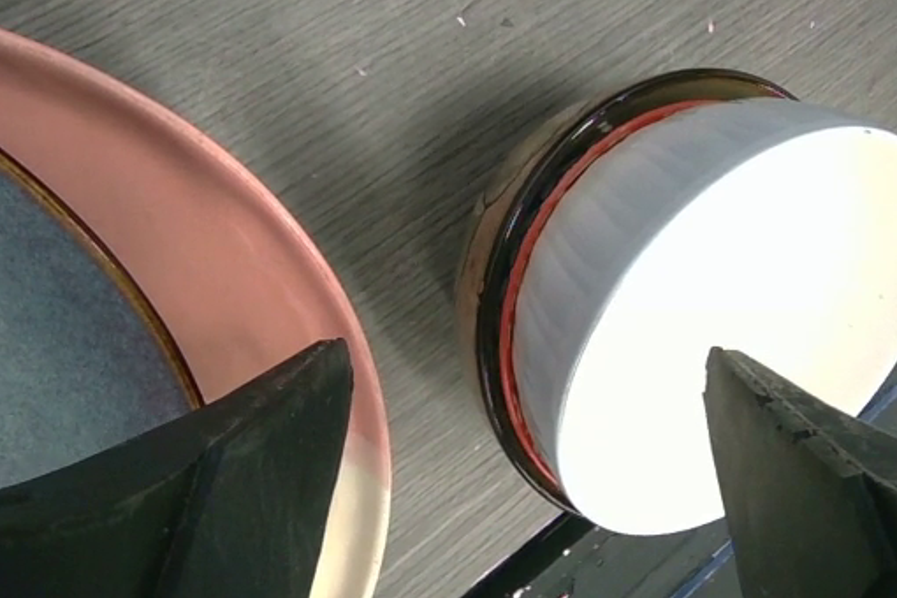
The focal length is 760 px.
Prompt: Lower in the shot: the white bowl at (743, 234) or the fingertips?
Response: the fingertips

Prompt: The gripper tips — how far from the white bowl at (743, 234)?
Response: 52 millimetres

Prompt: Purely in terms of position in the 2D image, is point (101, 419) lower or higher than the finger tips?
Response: lower

